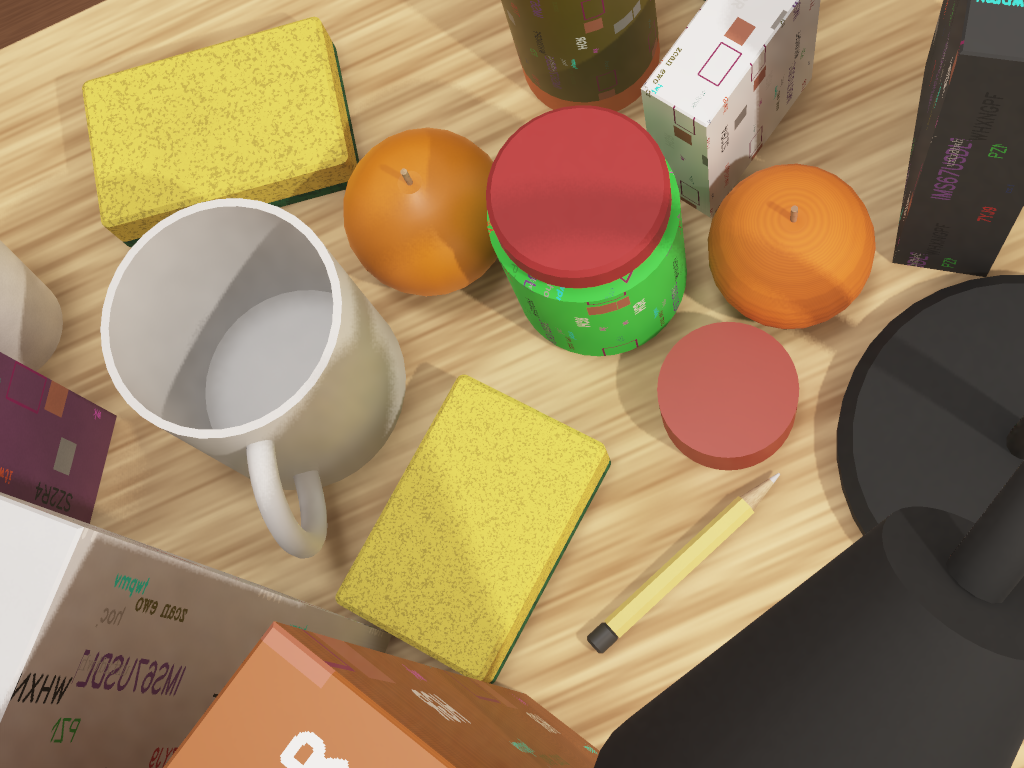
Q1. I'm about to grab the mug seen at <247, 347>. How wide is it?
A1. 7.9 centimeters

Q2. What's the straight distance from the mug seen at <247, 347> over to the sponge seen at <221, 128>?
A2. 9.2 centimeters

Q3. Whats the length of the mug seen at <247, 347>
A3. 12.6 centimeters

